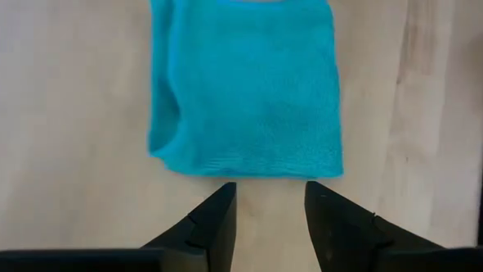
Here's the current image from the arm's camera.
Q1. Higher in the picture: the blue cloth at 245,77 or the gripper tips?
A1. In the picture, the blue cloth at 245,77 appears higher than the gripper tips.

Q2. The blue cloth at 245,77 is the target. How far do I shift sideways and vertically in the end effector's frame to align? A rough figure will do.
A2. Shift 1 cm left and 4 cm up.

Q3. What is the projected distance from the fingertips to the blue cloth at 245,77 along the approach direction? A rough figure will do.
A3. Looks like 13 cm.

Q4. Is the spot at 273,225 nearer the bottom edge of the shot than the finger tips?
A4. Yes.

